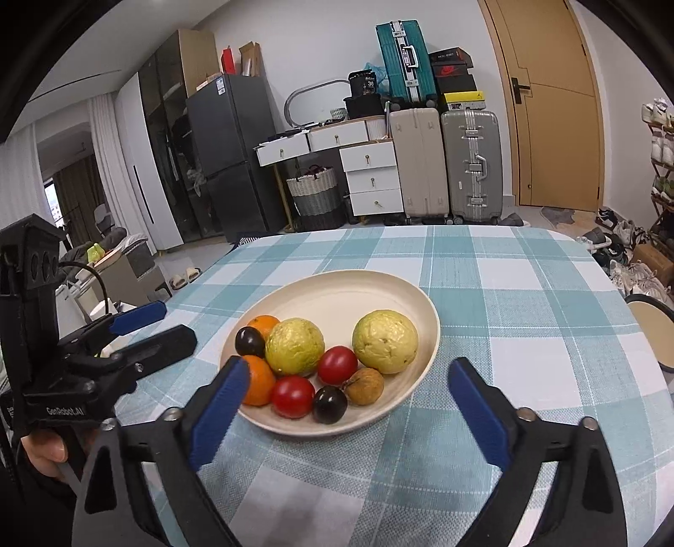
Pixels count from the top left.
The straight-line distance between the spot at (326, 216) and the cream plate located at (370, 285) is 72.9 inches.
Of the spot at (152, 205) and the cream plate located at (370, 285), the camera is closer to the cream plate located at (370, 285).
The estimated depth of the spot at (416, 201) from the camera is 70.8 inches.
